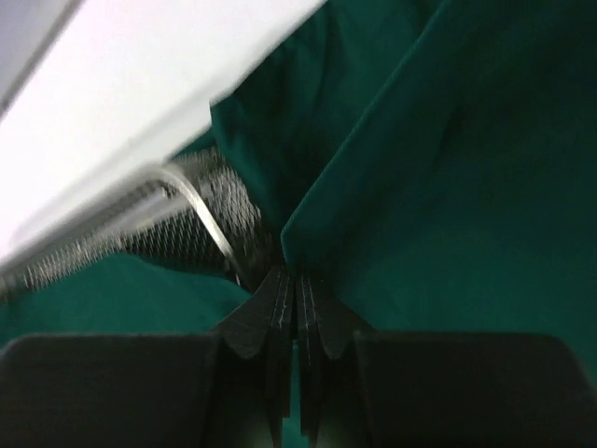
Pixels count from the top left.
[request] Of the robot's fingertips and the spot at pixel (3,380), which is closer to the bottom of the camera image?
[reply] The spot at pixel (3,380) is closer to the bottom edge than the robot's fingertips.
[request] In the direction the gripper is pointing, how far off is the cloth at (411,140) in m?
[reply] The cloth at (411,140): 0.052 metres.
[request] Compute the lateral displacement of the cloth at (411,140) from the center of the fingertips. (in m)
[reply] Probably 0.055 metres to the right.
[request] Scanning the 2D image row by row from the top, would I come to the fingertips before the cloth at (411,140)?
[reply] No.
